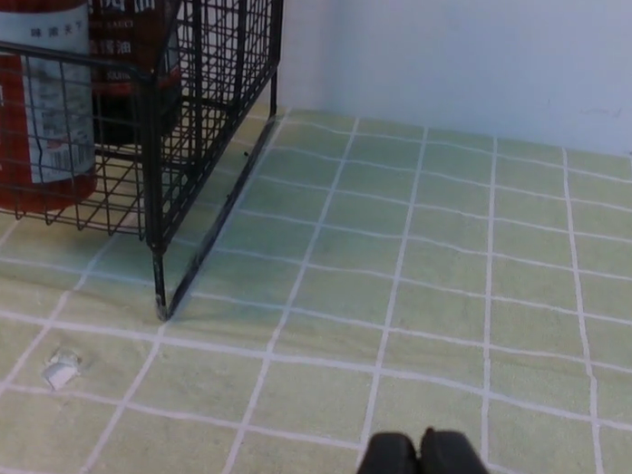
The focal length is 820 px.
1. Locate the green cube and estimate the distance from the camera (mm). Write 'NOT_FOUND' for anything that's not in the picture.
NOT_FOUND
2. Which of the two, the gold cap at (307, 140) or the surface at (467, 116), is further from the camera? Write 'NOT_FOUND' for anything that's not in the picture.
NOT_FOUND
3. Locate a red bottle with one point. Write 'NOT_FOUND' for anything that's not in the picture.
(25, 93)
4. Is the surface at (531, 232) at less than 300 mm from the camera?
No
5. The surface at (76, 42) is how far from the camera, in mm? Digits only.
352
